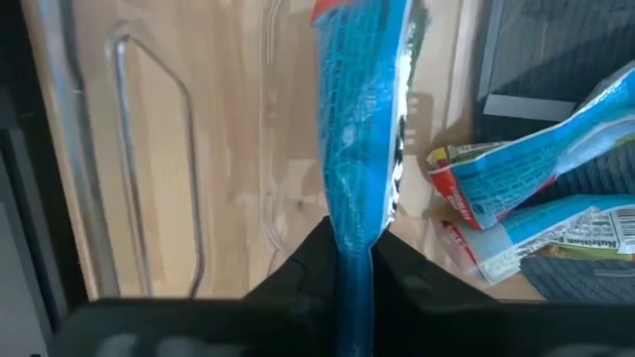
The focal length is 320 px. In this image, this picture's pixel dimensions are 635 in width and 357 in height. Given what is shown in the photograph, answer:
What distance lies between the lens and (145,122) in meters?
0.159

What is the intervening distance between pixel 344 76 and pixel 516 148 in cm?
9.6

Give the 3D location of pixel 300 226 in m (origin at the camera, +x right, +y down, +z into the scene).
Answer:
(-0.009, 0.026, 0.175)

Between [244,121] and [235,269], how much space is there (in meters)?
0.085

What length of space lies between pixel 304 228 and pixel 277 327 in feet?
0.464

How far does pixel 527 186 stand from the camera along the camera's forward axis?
13.7 cm

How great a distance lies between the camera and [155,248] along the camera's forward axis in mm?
181

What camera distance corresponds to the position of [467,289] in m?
0.061

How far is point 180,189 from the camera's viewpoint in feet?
0.555

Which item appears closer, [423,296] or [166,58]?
[423,296]

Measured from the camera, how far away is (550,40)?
142 millimetres

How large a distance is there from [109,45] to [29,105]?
50 mm

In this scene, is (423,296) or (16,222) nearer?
(423,296)

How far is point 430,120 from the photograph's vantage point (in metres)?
0.156

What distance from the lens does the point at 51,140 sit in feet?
0.527

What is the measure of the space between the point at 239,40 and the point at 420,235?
135mm

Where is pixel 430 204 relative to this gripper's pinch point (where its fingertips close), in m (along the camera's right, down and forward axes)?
(0.049, -0.005, 0.060)

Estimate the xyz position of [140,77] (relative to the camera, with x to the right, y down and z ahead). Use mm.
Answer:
(-84, -48, 152)

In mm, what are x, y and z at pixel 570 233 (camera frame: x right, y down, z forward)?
(116, 25, 146)

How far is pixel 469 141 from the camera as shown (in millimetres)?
158

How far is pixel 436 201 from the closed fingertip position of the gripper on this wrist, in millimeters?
79

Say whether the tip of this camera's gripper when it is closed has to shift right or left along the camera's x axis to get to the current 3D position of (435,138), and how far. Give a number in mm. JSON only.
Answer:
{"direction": "right", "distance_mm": 48}

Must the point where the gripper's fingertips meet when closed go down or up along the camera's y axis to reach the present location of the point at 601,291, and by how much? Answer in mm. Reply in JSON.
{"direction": "down", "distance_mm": 47}

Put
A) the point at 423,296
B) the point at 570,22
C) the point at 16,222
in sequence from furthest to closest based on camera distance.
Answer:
the point at 16,222, the point at 570,22, the point at 423,296

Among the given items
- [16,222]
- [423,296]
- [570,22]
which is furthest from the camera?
[16,222]

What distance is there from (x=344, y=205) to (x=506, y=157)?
0.314ft
